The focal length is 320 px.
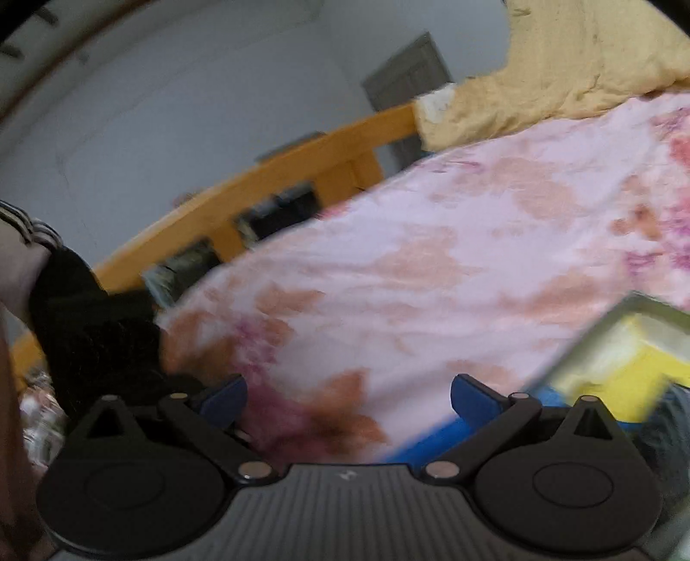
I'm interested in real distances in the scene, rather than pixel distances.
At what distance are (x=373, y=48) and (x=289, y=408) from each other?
1.93m

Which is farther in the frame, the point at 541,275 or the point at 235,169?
the point at 235,169

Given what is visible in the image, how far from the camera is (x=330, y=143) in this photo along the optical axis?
0.46 meters

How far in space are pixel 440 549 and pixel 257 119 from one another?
2409 millimetres

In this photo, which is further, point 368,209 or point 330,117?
point 330,117

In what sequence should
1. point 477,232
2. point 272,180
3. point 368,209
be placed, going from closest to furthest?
point 477,232 < point 368,209 < point 272,180

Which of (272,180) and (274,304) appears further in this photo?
(272,180)

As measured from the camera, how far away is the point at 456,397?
12.8 cm

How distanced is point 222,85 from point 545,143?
2342mm

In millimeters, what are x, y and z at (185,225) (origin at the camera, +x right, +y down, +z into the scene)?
(-253, -117, 442)

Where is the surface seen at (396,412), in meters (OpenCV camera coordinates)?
(0.030, 0.070, 0.190)

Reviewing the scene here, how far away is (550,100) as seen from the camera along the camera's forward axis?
33.8 centimetres

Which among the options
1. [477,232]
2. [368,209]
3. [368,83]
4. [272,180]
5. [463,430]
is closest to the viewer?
[463,430]

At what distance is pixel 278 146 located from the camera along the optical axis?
203.4 centimetres

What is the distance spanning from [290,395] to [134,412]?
0.15 metres

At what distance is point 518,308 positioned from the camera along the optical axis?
0.20 metres

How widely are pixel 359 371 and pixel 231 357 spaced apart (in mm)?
108

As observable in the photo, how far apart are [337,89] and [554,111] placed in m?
2.10

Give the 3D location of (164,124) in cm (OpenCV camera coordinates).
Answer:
(-135.4, -129.4, 181.3)

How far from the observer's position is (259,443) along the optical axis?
0.642 feet

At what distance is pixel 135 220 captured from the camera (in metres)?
1.99

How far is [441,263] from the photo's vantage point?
24.3 centimetres

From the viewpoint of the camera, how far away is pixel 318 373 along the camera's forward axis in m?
0.22
